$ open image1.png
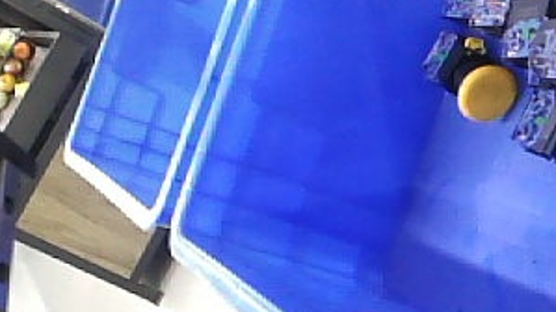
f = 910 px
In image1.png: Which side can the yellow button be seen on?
right

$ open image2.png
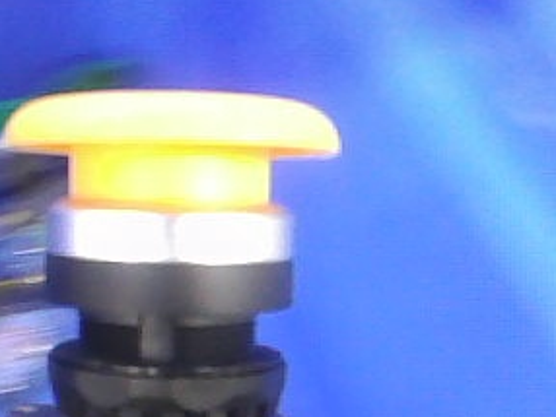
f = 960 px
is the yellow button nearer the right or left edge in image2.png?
left

